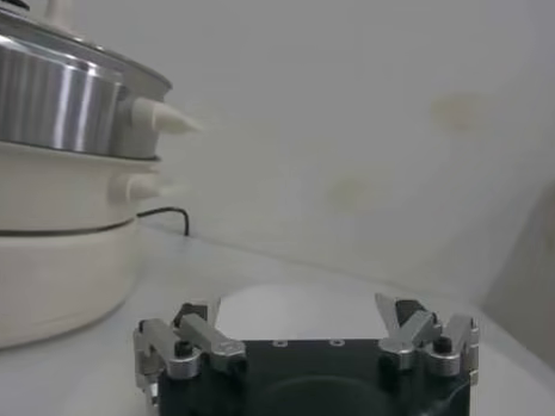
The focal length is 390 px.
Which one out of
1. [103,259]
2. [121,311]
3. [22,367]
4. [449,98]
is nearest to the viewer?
[22,367]

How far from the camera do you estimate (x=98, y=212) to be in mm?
303

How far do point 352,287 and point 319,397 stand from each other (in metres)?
0.506

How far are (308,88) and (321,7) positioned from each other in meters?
0.137

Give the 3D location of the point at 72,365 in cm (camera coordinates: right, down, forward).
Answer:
(-14.9, 11.5, 28.4)

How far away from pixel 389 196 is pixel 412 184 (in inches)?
1.78

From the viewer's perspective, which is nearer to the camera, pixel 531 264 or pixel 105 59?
pixel 105 59

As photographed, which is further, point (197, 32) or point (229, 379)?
point (197, 32)

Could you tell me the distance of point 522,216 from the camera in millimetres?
697

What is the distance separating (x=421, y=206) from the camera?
2.304 feet

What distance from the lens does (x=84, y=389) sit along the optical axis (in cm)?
26.2

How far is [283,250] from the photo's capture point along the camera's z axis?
2.341 ft

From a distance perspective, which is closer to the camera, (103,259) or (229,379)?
(229,379)

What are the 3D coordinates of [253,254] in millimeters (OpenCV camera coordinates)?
(-41, 81, 684)

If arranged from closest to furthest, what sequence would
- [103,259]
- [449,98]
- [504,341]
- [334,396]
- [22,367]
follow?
[334,396]
[22,367]
[103,259]
[504,341]
[449,98]

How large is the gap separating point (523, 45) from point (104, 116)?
27.59 inches

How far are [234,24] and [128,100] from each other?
447 millimetres

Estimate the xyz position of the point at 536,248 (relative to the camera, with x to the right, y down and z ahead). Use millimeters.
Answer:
(471, 74, 702)

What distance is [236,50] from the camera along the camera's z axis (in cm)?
68.8

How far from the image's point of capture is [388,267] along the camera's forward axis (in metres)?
0.715

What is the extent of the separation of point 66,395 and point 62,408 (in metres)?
0.013

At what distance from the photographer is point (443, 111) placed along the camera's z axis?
684mm

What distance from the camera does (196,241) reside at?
684 mm
